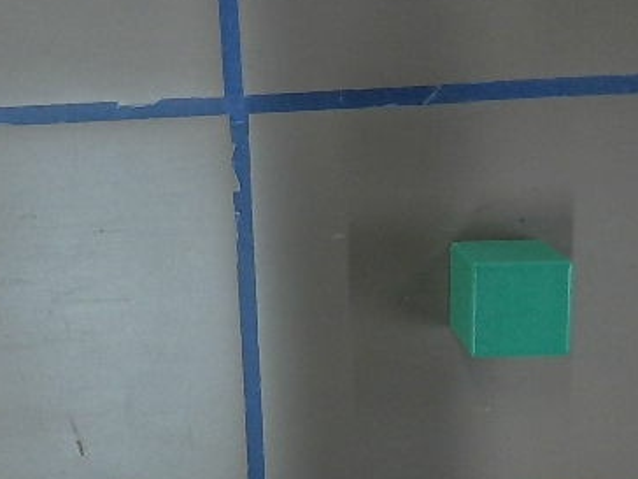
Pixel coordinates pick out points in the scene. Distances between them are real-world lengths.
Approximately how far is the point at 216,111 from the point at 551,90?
17.5 cm

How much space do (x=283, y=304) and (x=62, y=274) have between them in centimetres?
12.4

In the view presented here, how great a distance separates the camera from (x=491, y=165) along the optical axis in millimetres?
444

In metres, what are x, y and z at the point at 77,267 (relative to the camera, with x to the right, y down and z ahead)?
(-0.133, 0.016, 0.440)

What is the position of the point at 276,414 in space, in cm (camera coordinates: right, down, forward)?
(-2.5, 10.1, 46.7)

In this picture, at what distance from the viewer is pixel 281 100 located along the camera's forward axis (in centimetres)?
42.9

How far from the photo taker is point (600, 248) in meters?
0.458

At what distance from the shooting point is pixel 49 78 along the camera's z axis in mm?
417

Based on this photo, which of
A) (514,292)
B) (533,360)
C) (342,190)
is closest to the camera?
(514,292)

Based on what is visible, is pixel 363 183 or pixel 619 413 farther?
pixel 619 413

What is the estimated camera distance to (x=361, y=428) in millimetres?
473

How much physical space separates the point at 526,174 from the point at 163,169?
0.194 metres

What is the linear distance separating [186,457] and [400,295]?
0.156 m

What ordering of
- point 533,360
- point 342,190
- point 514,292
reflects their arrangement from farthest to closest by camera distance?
point 533,360 > point 342,190 > point 514,292

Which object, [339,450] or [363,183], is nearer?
[363,183]

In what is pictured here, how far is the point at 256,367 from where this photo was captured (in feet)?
1.510

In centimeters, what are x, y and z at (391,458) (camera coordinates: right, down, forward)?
(4.2, 12.7, 47.8)

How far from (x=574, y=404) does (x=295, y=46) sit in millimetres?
255

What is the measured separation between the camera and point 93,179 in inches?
16.94

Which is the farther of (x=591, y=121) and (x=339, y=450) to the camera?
(x=339, y=450)

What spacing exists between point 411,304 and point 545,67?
14.3cm

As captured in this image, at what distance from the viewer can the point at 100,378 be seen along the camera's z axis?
45.5 cm

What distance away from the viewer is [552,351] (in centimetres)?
41.4
